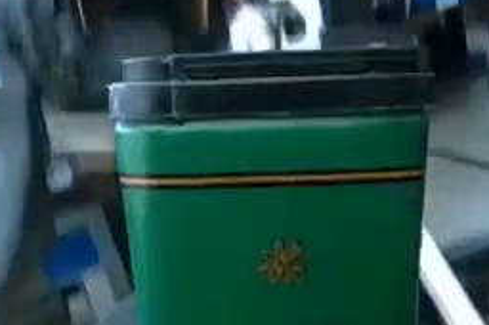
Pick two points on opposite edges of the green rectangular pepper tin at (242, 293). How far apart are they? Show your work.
True span: about 2.8 cm
Edges: (136, 293), (419, 293)
Span in the image = 419 - 136 = 283 px
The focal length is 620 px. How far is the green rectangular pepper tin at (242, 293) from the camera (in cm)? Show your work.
Distance = focal length * true span / span in the image = 620 * 2.8 / 283 = 6.1 cm
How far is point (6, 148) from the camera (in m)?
0.178
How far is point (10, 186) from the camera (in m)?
0.172
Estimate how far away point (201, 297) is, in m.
0.060
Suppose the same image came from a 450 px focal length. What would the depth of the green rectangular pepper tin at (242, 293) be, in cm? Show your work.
Distance = focal length * true span / span in the image = 450 * 2.8 / 283 = 4.5 cm
